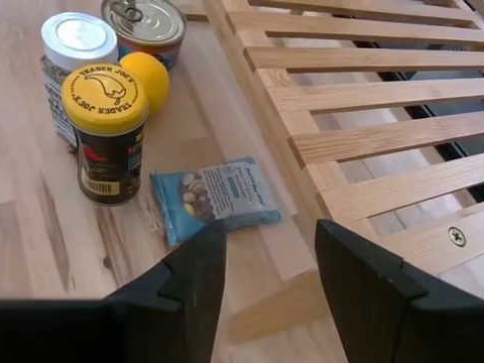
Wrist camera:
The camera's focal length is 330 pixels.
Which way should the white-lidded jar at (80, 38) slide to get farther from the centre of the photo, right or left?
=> Left.
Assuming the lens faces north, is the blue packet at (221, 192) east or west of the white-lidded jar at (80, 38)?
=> East.
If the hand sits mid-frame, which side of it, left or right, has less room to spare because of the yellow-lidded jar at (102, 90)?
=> Left.
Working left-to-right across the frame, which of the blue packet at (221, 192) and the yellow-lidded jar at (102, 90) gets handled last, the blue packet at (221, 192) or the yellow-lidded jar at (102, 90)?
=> The blue packet.
